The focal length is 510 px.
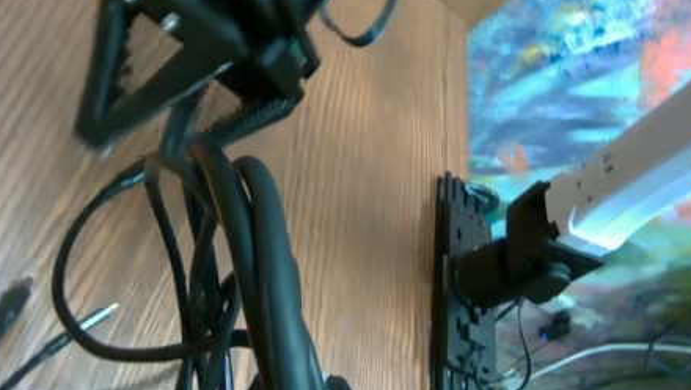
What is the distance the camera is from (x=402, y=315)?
52.0 centimetres

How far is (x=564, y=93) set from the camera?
3.483 feet

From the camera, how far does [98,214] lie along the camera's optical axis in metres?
0.37

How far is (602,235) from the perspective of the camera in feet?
1.35

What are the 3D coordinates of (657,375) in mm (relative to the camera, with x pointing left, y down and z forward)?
(-844, 489, 1415)

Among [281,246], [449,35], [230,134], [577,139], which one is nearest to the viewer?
[281,246]

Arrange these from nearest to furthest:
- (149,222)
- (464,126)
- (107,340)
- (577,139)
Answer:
(107,340) < (149,222) < (464,126) < (577,139)

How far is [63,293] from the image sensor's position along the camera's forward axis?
13.05 inches

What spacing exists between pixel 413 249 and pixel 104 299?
336mm

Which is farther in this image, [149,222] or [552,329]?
[552,329]

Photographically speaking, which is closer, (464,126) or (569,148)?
(464,126)

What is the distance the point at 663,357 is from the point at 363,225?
1.19 metres

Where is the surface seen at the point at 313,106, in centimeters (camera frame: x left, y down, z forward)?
(3.7, -10.0, 58.1)

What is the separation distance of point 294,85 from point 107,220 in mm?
206

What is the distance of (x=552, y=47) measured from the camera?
0.98 metres

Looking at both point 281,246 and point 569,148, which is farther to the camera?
point 569,148

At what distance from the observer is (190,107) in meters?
0.28

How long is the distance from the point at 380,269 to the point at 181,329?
0.23 m

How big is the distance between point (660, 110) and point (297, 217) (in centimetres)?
30.2

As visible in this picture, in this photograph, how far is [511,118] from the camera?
1130 mm

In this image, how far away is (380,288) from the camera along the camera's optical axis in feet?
1.70

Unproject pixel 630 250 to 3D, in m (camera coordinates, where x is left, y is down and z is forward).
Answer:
(-0.762, 0.151, 1.411)

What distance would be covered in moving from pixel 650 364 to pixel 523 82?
2.885 feet
